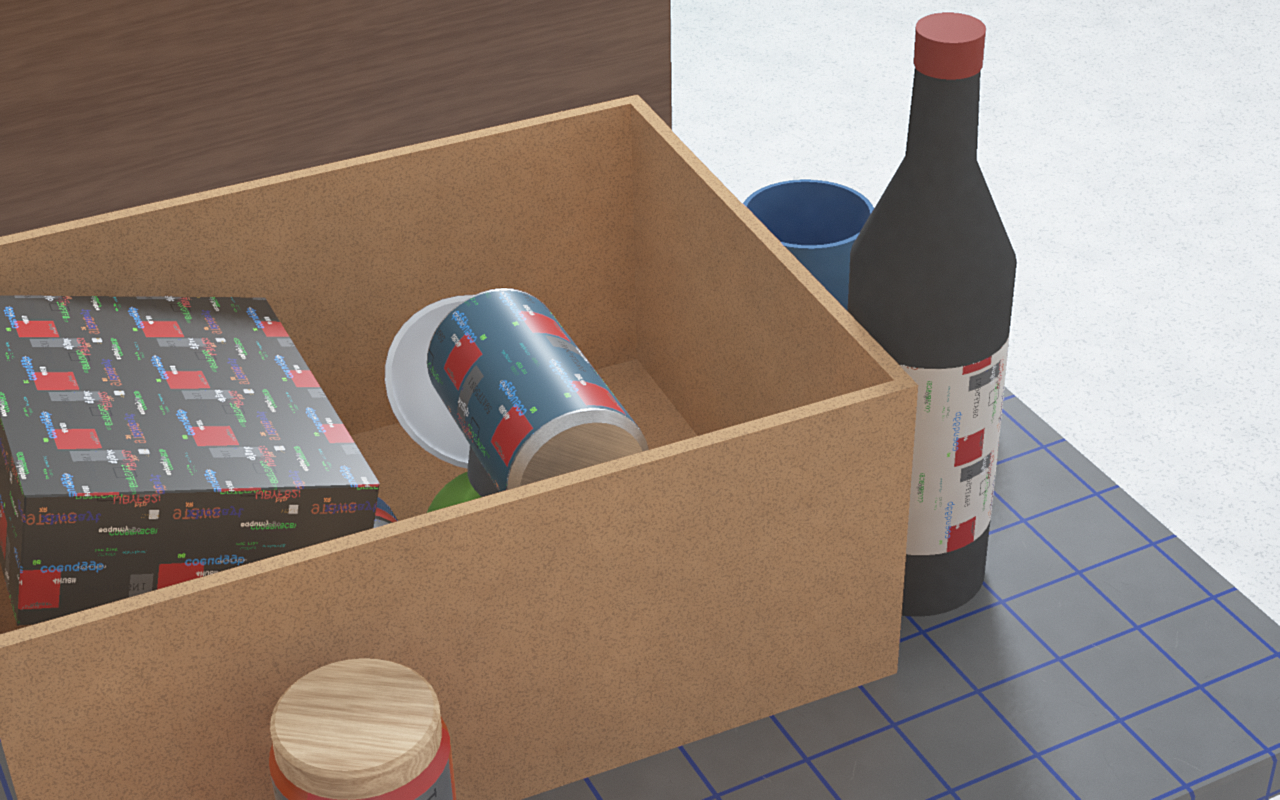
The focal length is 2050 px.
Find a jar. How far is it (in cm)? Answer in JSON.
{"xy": [360, 736], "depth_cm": 76.0}
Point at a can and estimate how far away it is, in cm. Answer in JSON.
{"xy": [525, 391], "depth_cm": 88.6}
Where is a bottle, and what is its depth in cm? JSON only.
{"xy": [942, 312], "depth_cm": 90.9}
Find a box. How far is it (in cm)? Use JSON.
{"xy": [160, 448], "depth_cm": 86.3}
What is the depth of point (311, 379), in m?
0.954
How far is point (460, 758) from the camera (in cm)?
89.1
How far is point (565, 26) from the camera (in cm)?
142.5
